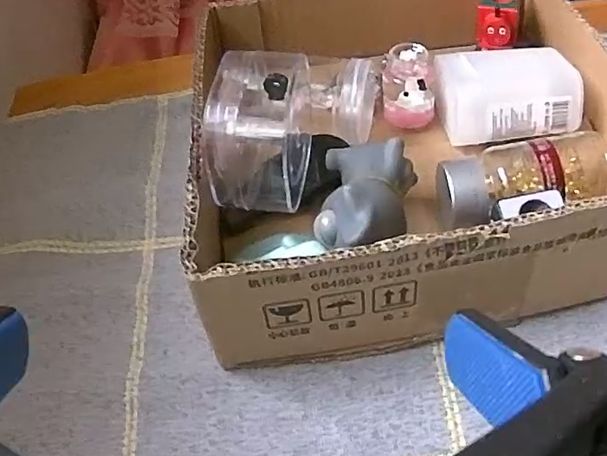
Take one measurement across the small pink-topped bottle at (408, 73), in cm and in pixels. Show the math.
True span ~ 5.4 cm
Edges: (408, 42), (408, 129)
Span in pixels = 129 - 42 = 87 px
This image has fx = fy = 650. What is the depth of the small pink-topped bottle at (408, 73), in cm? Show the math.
Depth = focal length * true span / span in pixels = 650 * 5.4 / 87 = 40.3 cm
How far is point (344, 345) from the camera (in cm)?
29.9
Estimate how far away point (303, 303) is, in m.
0.28
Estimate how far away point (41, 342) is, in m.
0.34
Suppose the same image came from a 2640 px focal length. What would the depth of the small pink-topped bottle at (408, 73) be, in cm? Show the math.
Depth = focal length * true span / span in pixels = 2640 * 5.4 / 87 = 163.9 cm
